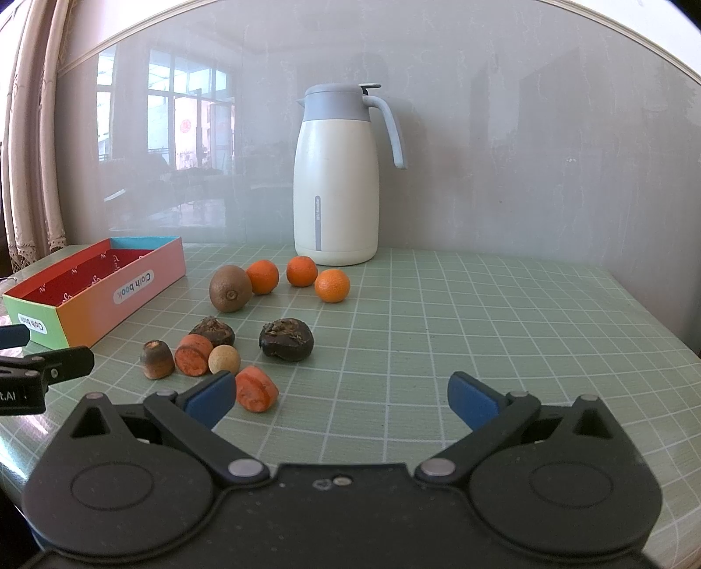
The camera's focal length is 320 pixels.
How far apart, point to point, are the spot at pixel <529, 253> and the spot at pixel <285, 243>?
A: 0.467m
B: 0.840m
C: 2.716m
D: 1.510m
A
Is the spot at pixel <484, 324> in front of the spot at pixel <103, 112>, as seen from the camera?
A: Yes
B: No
A
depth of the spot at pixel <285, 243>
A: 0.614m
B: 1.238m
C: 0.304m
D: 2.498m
A
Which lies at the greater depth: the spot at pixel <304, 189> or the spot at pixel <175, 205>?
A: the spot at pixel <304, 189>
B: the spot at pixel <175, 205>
B
